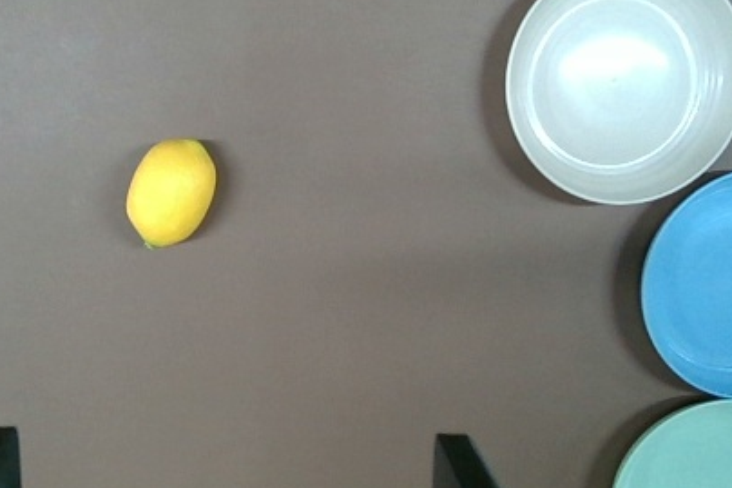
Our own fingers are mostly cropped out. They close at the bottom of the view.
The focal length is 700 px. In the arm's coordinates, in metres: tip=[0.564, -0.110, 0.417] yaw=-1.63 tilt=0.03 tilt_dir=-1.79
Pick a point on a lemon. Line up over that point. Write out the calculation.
Lemon: pixel (176, 176)
Going straight down, the gripper lands at: (244, 230)
Gap right in the picture ~ -0.049 m
Gap up in the picture ~ 0.048 m
Picture right, in the arm's axes = (cos(yaw), sin(yaw)) = (cos(-1.63), sin(-1.63)) = (-0.059, -0.998)
Picture up, in the arm's axes = (-sin(yaw), cos(yaw)) = (0.998, -0.059)
Move = gap right * picture right + gap up * picture up = -0.049 * (-0.059, -0.998) + 0.048 * (0.998, -0.059) = (0.051, 0.046) m
New position = tip + move = (0.564, -0.110) + (0.051, 0.046) = (0.615, -0.064) m
Length of the move = sqrt(0.051**2 + 0.046**2) = 0.069 m
Lined up already (within 0.02 m)? 0.069 >= 0.02, so no
